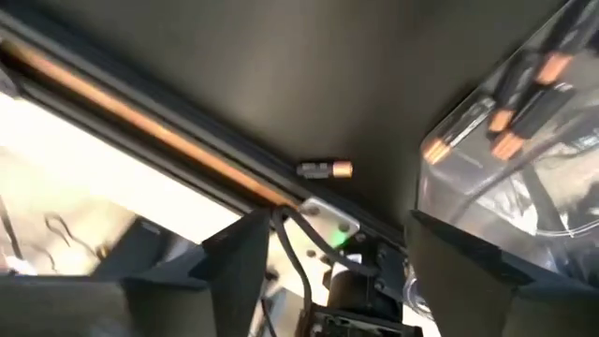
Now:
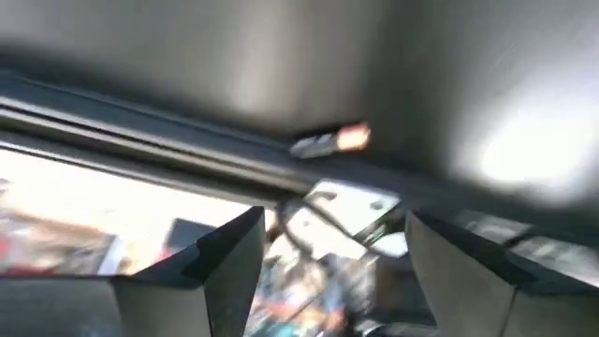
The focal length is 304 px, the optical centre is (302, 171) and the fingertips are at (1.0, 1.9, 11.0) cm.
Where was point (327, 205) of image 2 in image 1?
[309, 219]
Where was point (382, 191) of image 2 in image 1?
[351, 217]
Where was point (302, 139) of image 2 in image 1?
[306, 163]
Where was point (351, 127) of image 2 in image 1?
[342, 162]
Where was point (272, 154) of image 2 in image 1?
[281, 171]
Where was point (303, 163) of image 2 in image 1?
[302, 182]
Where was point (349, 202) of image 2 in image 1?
[326, 220]
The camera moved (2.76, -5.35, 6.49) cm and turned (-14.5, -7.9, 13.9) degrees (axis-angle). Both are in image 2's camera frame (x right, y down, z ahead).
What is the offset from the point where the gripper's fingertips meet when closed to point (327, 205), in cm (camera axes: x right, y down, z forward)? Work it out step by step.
In image 1: (309, 219)
Lens distortion: small
Without the rotation = (309, 219) rotated by (14.5, 7.9, -13.9) degrees = (353, 134)
Parallax in y = 134 - 205 = -71 px
Pixels from centre = 134 - 171 = -37 px
Depth = (focal length × move down - pixels from centre × move ahead) / parallax = (304 × (-5.35) - (-37) × 6.49) / (-71) = (-1626.4 - (-240.13)) / (-71) = -1386.27 / (-71) = 19.5 cm
Right of the camera = (x - centre x) × depth / focal length = (327 - 302) × 19.5 / 304 = 1.6 cm
Down from the camera = (y - centre y) × depth / focal length = (205 - 171) × 19.5 / 304 = 2.2 cm
Offset = (right, down, depth) - fingertips = (1.6, 2.2, 19.5) - (1.0, 1.9, 11.0) = (0.6, 0.3, 8.5) cm
Would the fingertips close on that exact spot? no
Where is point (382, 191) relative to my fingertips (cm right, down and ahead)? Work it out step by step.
In image 1: (351, 217)
Lens distortion: small
Without the rotation = (351, 217) rotated by (14.5, 7.9, -13.9) degrees = (396, 122)
Parallax in y = 122 - 191 = -69 px
Pixels from centre = 122 - 171 = -49 px
Depth = (focal length × move down - pixels from centre × move ahead) / parallax = (304 × (-5.35) - (-49) × 6.49) / (-69) = (-1626.4 - (-318.01)) / (-69) = -1308.39 / (-69) = 19.0 cm
Right of the camera = (x - centre x) × depth / focal length = (382 - 302) × 19.0 / 304 = 5.0 cm
Down from the camera = (y - centre y) × depth / focal length = (191 - 171) × 19.0 / 304 = 1.2 cm
Offset = (right, down, depth) - fingertips = (5.0, 1.2, 19.0) - (1.0, 1.9, 11.0) = (4.0, -0.7, 8.0) cm
Would the fingertips close on that exact spot? no
